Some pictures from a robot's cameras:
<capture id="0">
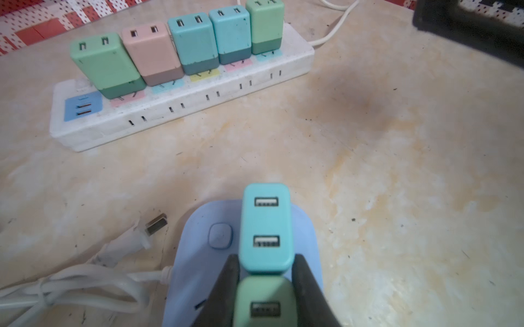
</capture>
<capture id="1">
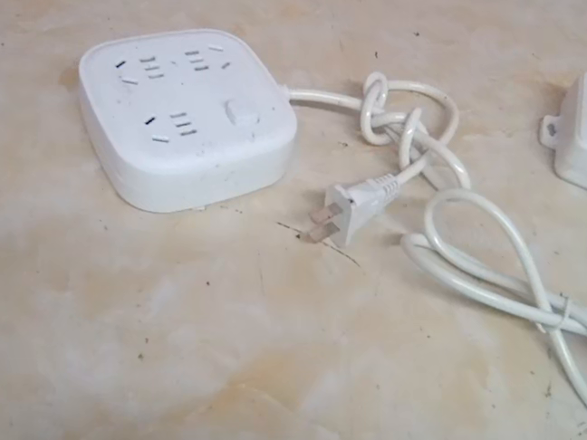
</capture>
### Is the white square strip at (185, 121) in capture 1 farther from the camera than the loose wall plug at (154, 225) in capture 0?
yes

